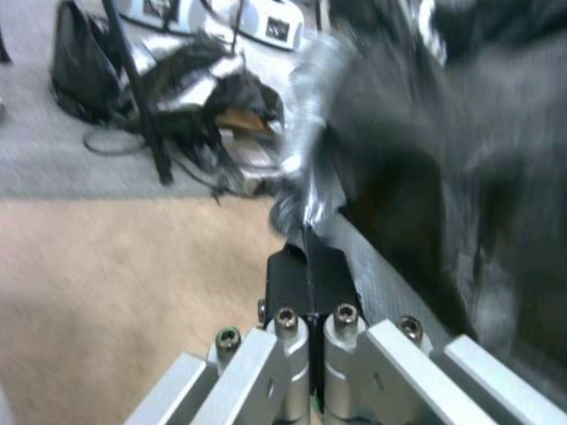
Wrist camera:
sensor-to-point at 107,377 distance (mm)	429
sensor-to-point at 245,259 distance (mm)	668
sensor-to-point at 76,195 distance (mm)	651
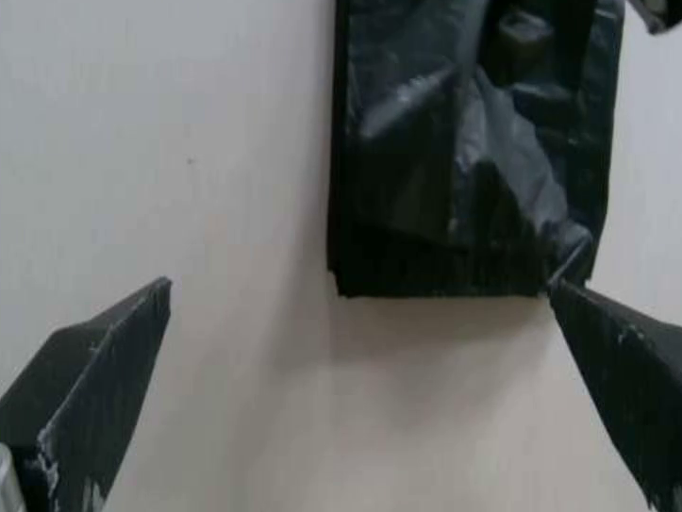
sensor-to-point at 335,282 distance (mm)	542
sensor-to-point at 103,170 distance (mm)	492
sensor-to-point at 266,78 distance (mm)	504
